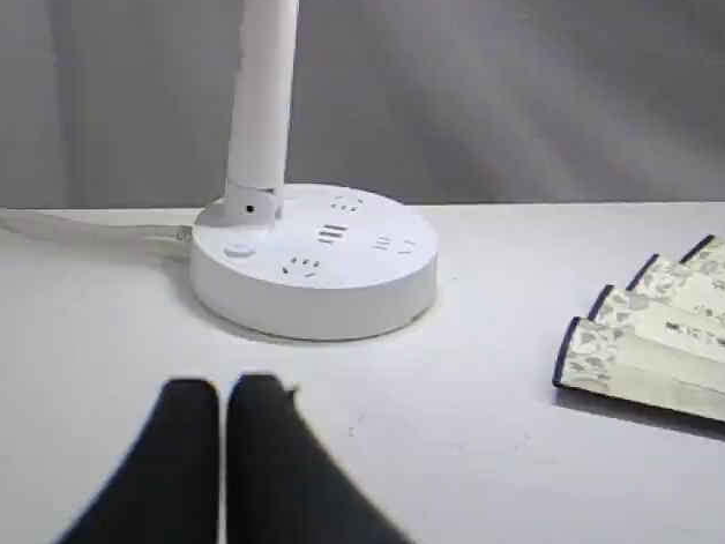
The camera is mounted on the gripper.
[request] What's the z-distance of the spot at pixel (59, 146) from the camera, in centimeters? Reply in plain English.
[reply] The spot at pixel (59, 146) has a depth from the camera of 138.5 centimeters.
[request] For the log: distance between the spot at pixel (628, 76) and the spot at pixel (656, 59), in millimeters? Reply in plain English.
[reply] The Euclidean distance from the spot at pixel (628, 76) to the spot at pixel (656, 59) measures 44 millimeters.
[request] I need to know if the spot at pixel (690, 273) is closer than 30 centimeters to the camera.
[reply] no
